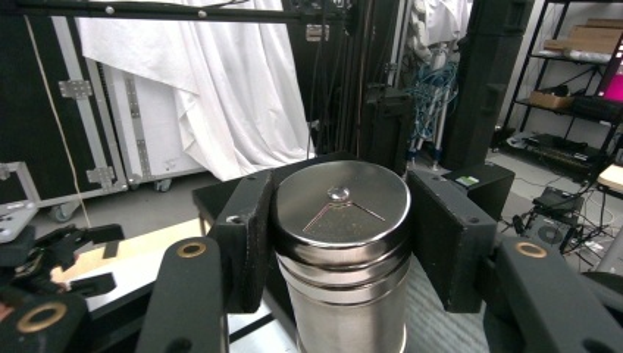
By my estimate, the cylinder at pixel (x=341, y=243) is 0.07 m from the camera.
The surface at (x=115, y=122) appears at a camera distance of 1.61 m.
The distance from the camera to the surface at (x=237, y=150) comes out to 1.92 m.
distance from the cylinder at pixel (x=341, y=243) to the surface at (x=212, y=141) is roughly 1.83 m
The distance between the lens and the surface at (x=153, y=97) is 1.64 m.
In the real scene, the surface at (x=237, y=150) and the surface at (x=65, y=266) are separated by 1.54 m, point to point.
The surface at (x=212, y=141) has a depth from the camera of 1.80 m.
